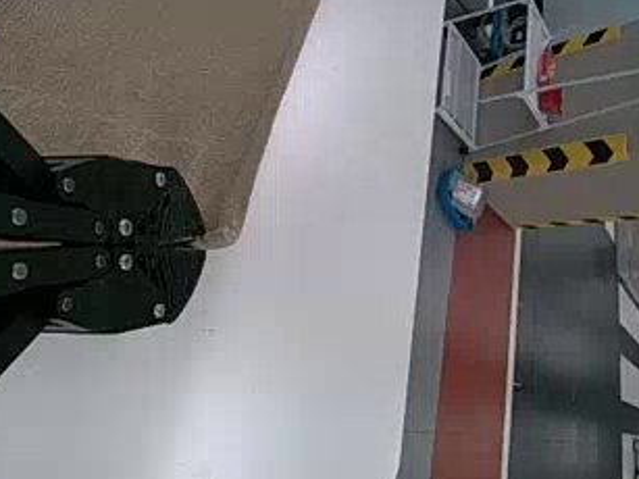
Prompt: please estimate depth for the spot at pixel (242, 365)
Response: About 34.8 centimeters

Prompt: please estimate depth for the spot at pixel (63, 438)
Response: About 26.0 centimeters

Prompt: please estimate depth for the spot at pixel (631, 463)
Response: About 545.0 centimeters

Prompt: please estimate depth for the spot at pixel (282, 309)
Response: About 38.1 centimeters

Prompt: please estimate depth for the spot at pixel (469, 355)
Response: About 234.6 centimeters

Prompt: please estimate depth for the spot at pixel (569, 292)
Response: About 389.7 centimeters

